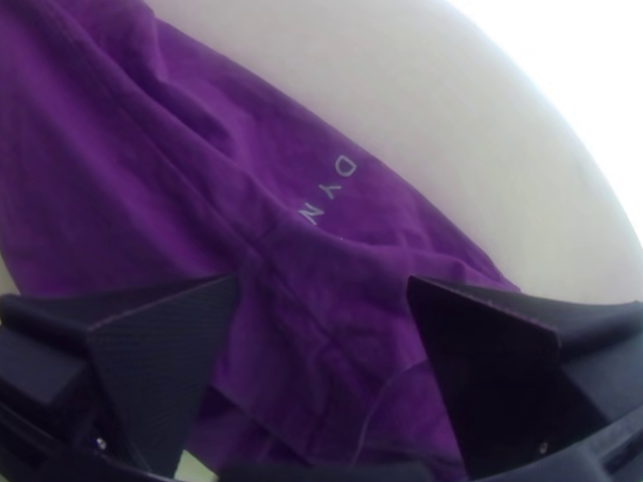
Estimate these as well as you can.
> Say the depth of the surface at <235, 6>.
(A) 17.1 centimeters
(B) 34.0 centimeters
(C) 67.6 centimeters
(A)
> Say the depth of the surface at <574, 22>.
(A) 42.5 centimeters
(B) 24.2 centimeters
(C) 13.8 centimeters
(B)
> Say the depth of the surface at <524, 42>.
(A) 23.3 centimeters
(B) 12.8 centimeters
(A)
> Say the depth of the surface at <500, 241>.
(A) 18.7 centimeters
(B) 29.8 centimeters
(A)
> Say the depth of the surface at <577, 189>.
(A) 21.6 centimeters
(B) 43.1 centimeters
(A)
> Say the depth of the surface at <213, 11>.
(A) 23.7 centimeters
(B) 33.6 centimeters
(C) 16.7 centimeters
(C)
